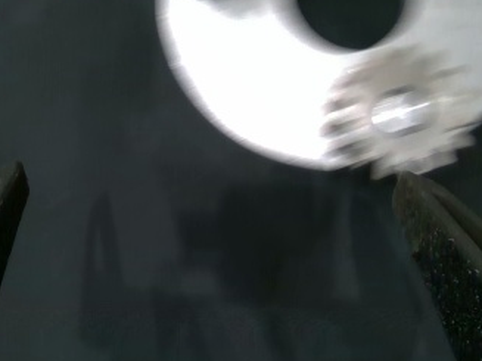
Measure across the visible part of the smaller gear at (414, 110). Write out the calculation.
Real size: about 5.0 cm
Edges: (324, 120), (465, 105)
Apparent size = sqrt((465 - 324)^2 + (120 - 105)^2) = 142 px
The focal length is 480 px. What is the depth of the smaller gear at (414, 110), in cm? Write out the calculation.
Distance from the camera = focal length * real size / apparent size = 480 * 5.0 / 142 = 16.9 cm
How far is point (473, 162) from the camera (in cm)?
18.2
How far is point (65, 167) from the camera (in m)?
0.198
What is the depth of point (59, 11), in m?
0.199
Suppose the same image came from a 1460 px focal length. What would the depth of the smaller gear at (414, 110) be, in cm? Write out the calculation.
Distance from the camera = focal length * real size / apparent size = 1460 * 5.0 / 142 = 51.4 cm
